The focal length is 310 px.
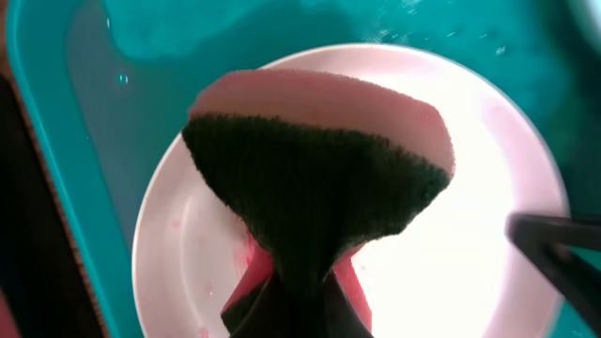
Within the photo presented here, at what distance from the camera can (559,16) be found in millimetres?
140

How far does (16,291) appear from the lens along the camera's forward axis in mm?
159

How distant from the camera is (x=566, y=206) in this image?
0.503 ft

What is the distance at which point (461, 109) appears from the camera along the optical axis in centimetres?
14.6

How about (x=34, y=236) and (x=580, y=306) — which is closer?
(x=580, y=306)

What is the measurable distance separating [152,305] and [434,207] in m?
0.15

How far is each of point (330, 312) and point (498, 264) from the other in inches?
5.44

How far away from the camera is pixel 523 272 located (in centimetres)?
15.6

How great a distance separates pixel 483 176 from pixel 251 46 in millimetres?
130

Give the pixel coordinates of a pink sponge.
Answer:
(319,161)

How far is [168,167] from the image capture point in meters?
0.15

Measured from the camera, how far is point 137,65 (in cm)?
14.6

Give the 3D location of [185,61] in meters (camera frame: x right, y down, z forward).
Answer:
(-0.056, -0.052, 0.145)

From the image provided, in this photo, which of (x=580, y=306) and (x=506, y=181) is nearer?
(x=580, y=306)

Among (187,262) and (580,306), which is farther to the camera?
(187,262)

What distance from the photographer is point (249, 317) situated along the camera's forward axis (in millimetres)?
62

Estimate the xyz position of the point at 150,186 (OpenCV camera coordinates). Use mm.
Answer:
(-74, 8, 149)

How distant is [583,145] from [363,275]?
0.13 metres
